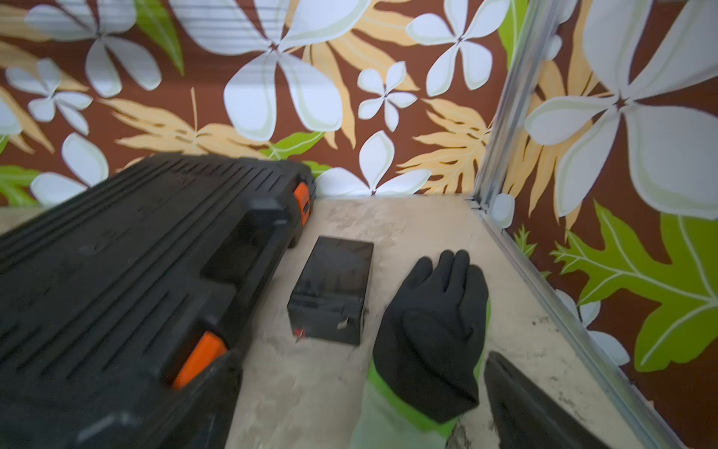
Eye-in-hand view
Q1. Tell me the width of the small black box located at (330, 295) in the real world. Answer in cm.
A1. about 7 centimeters

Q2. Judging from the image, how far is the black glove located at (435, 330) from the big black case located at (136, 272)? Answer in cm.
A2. about 27 centimeters

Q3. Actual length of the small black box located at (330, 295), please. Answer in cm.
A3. about 10 centimeters

